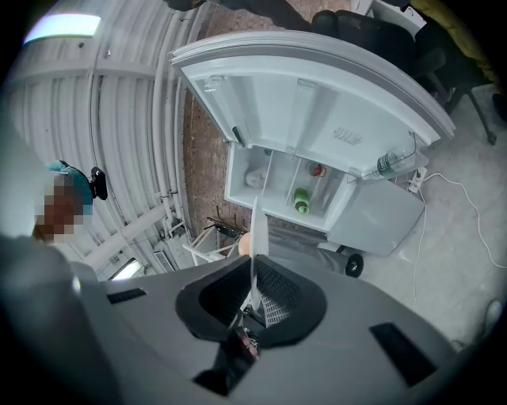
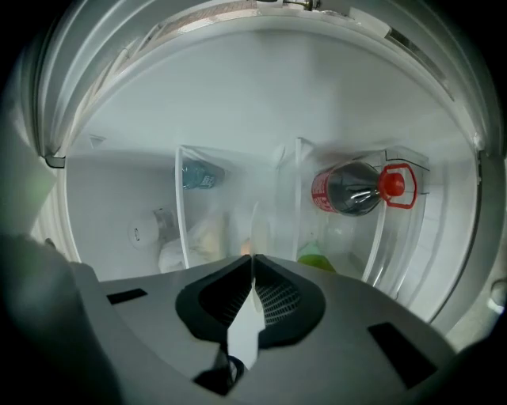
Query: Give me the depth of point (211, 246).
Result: roughly 15.1 inches
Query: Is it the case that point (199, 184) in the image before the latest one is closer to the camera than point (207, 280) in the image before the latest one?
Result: no
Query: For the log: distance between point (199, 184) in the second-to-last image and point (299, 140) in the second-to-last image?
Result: roughly 62.1 inches
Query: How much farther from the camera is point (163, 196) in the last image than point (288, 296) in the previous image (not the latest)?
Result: 11.8 inches
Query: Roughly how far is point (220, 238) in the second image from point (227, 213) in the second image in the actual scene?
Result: roughly 4.2 inches
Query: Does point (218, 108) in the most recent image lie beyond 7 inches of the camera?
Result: no
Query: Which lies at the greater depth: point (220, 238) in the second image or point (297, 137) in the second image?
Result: point (220, 238) in the second image
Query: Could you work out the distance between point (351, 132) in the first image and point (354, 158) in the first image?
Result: roughly 6.3 inches
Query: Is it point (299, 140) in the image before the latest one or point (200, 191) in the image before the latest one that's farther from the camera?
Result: point (200, 191) in the image before the latest one
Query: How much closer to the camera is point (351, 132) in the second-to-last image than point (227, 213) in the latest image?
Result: 7.1 inches
